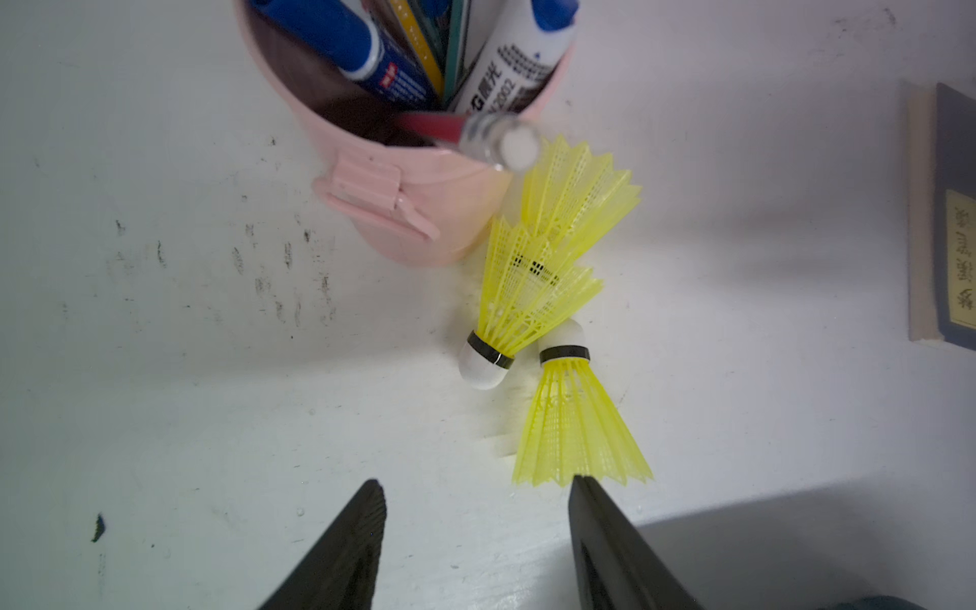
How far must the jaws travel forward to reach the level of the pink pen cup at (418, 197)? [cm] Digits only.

5.0

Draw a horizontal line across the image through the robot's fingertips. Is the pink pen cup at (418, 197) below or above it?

Above.

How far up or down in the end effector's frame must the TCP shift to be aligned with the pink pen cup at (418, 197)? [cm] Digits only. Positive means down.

-6.6

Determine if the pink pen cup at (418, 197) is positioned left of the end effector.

Yep.

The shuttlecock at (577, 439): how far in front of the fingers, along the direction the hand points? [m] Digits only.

0.058

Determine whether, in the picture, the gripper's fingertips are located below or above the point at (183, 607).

Above.

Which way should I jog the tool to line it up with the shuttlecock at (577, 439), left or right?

right

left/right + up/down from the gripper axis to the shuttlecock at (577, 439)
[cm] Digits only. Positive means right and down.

[4.6, 4.4]

